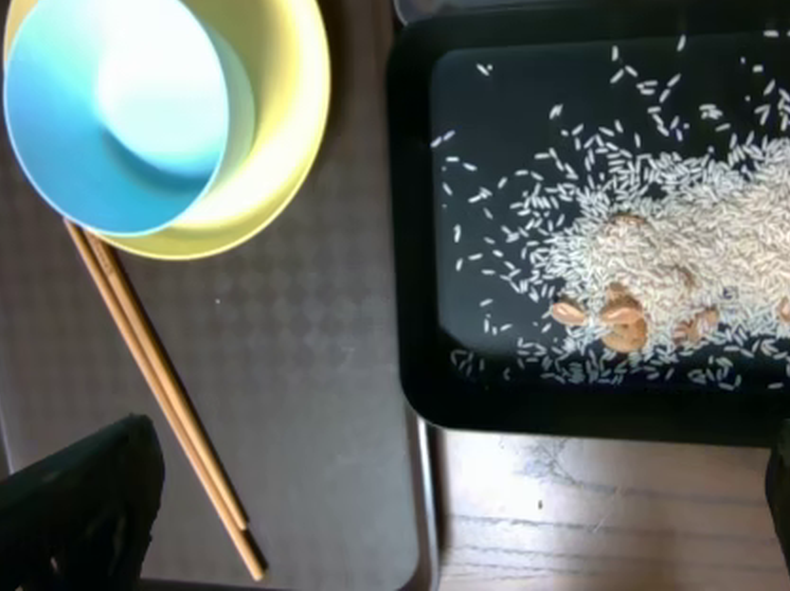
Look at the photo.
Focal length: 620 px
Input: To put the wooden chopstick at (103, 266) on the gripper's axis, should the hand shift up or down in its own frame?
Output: down
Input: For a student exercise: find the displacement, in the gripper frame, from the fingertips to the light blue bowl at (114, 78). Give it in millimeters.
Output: 188 millimetres left, 17 millimetres up, 267 millimetres forward
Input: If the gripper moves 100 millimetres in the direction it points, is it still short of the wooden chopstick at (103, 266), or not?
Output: yes
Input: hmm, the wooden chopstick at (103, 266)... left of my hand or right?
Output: left
